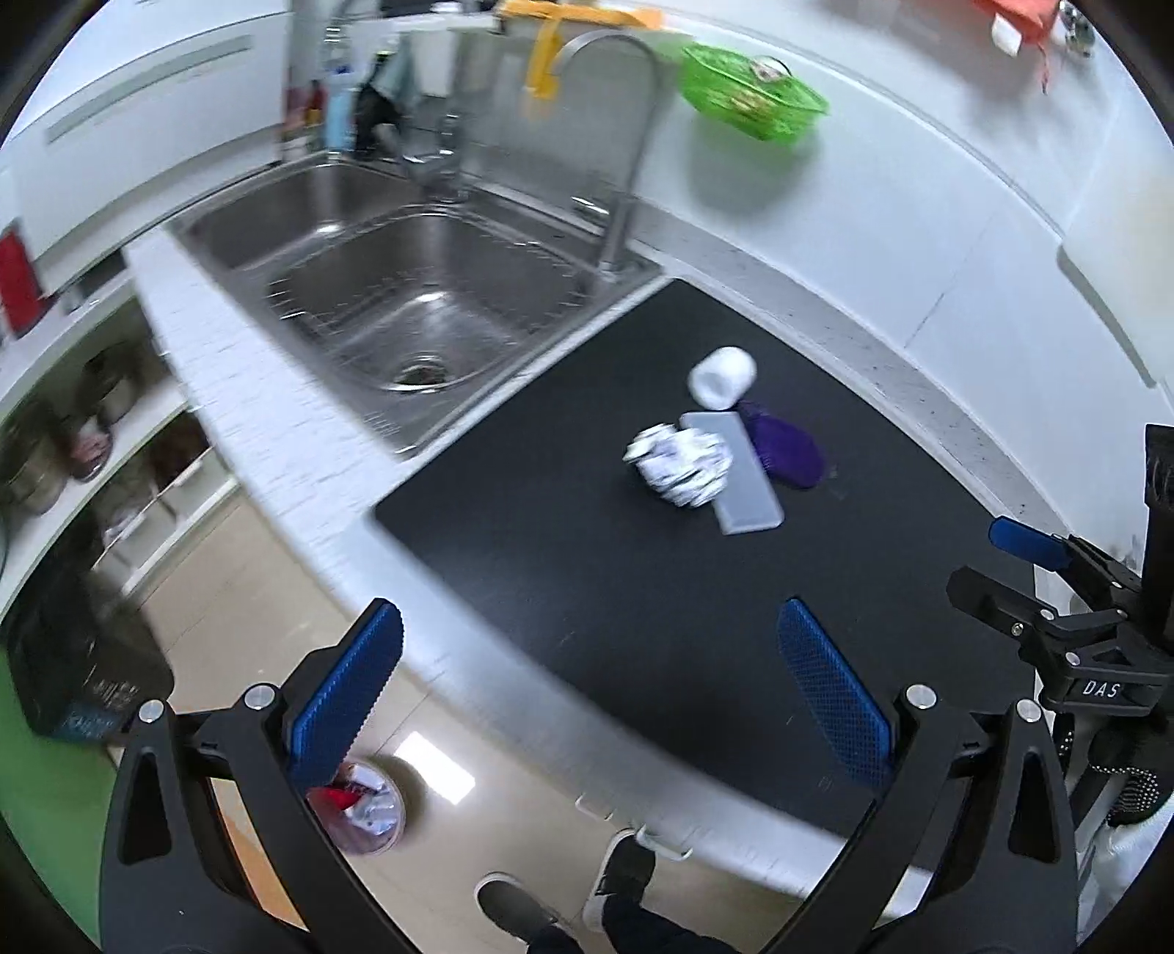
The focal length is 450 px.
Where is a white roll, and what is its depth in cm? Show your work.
Position in the image: (722, 376)
Edges: (703, 359), (742, 397)
Size in pixels = √((742 - 703)² + (397 - 359)²) = 54 px
Actual size ≈ 4.6 cm
Depth = focal length × actual size / size in pixels = 450 × 4.6 / 54 = 38.3 cm
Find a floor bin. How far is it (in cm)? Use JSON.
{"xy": [370, 817], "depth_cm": 64.5}
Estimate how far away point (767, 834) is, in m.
0.190
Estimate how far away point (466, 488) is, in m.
0.285
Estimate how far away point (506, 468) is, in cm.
30.0
